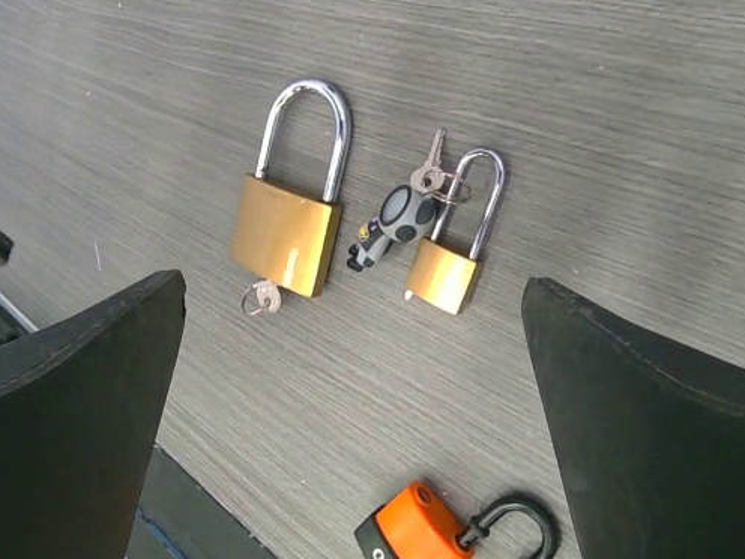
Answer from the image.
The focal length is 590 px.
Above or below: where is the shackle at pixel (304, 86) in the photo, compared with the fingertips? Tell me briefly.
The shackle at pixel (304, 86) appears above the fingertips in the photo.
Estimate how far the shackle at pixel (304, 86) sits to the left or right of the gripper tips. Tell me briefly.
2.8 cm left, approximately.
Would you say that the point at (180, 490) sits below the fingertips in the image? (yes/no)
Yes.
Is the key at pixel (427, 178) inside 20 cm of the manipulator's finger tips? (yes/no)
yes
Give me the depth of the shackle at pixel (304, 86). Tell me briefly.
Somewhere near 31.0 cm.
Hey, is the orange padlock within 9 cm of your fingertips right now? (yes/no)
no
